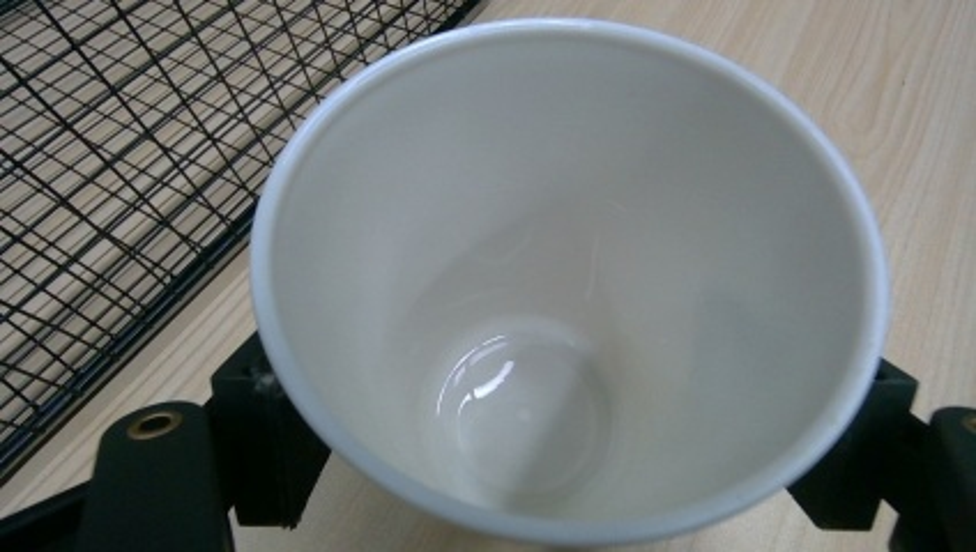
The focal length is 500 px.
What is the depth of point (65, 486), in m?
0.142
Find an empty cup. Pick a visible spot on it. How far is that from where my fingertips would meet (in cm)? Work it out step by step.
Where the fingertips would meet: at (530, 309), depth ≈ 11.4 cm
Empty cup: at (576, 231), depth ≈ 9.2 cm
Forward = object depth − fingertip depth = 9.2 − 11.4 = -2.2 cm
Right of the fingertips ≈ 0.7 cm
Down from the fingertips ≈ -1.6 cm
Straight-line distance = √(forward² + right² + down²) = √((-2.2)² + 0.7² + (-1.6)²) = 2.8 cm
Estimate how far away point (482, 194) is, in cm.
8.5
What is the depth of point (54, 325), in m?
0.160
